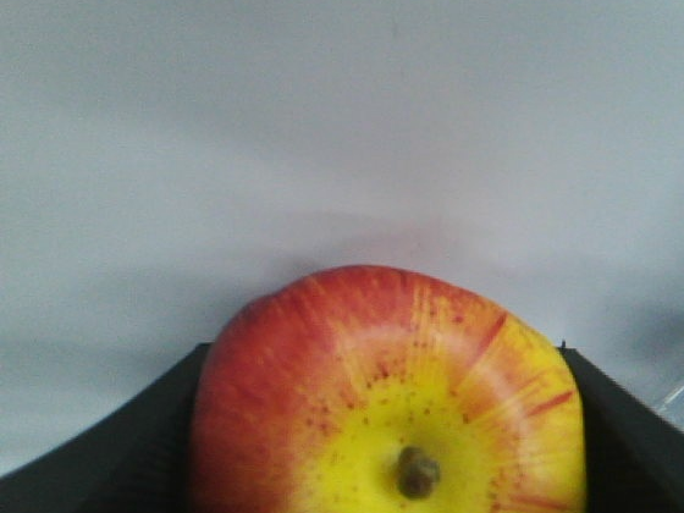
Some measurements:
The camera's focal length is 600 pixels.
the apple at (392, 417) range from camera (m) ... 0.09
